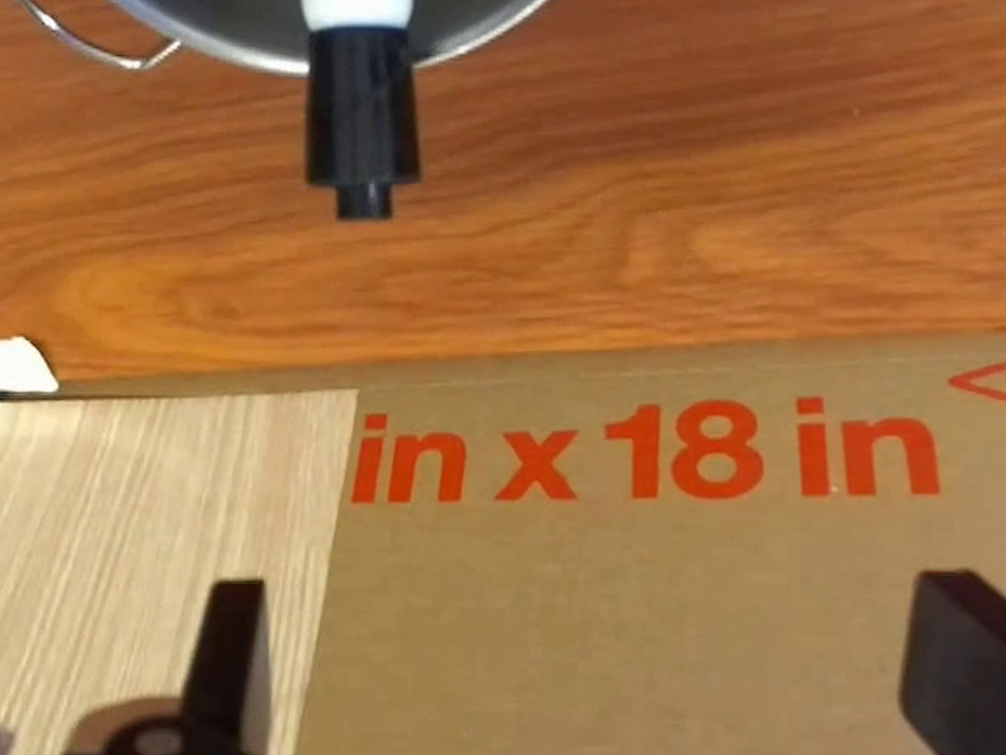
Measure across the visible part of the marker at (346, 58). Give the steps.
True size ≈ 1.4 cm
Edge pixels: (310, 60), (412, 57)
Size in the image = √((412 − 310)² + (60 − 57)²) = 102 px
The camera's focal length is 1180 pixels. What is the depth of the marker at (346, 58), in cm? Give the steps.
Distance from the camera = focal length × true size / size in the image = 1180 × 1.4 / 102 = 16.2 cm
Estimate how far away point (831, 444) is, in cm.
31.1
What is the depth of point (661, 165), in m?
0.281
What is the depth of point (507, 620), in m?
0.309
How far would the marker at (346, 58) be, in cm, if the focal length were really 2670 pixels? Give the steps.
Distance from the camera = focal length × true size / size in the image = 2670 × 1.4 / 102 = 36.6 cm
